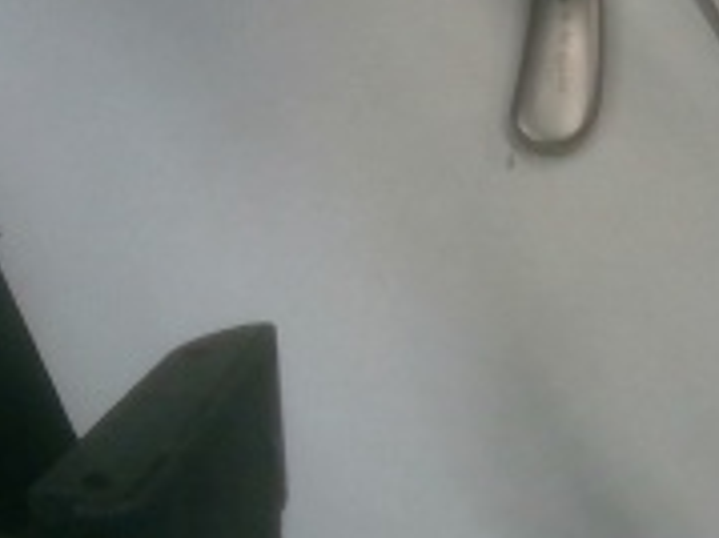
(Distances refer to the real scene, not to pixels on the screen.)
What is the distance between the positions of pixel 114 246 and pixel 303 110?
4.8 centimetres

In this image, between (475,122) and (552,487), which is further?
(475,122)

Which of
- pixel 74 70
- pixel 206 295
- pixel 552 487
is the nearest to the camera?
pixel 552 487

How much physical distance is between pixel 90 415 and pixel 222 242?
4.3 cm

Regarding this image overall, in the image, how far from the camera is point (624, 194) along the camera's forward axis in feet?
0.581

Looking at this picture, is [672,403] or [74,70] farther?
[74,70]

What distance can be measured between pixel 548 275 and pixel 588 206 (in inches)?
0.68

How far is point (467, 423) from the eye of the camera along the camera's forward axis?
0.168m

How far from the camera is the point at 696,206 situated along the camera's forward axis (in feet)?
0.571

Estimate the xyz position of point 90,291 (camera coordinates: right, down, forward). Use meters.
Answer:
(-0.054, 0.005, 0.188)

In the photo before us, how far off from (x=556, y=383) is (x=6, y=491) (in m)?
0.133

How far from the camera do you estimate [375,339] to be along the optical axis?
17.6 centimetres

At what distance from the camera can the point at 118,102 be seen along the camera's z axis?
0.200m

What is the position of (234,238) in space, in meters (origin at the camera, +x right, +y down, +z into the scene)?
(-0.025, -0.006, 0.187)

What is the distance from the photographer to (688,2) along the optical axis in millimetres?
188

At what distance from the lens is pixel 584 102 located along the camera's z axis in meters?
0.180

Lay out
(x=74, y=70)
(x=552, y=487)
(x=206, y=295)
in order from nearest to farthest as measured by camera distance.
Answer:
(x=552, y=487) < (x=206, y=295) < (x=74, y=70)

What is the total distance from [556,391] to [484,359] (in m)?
0.016

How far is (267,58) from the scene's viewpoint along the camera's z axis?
0.651 ft

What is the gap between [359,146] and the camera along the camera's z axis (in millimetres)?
189

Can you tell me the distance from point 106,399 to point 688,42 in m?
0.143

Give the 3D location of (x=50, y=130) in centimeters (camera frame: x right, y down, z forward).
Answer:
(-6.5, -2.9, 20.0)
